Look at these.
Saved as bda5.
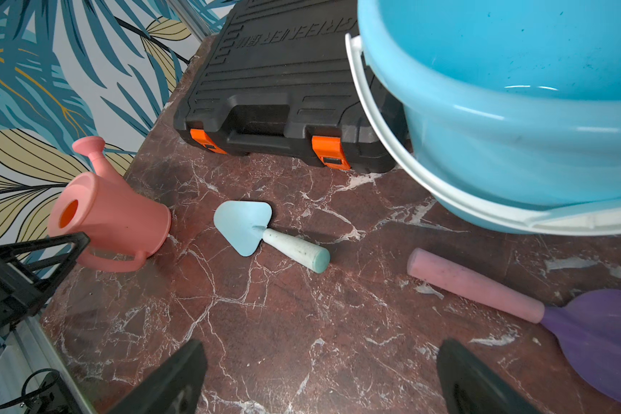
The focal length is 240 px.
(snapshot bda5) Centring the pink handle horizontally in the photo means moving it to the left.
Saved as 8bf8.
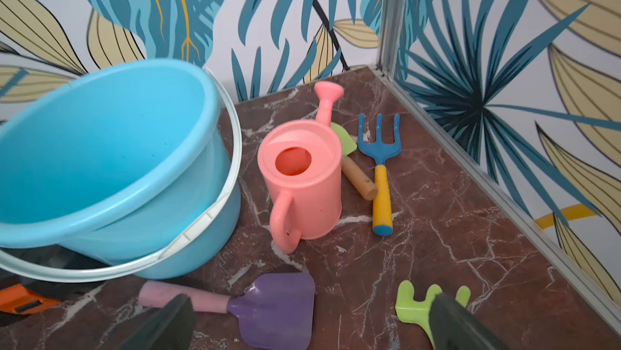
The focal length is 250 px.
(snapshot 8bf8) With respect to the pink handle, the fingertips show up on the right side of the frame.
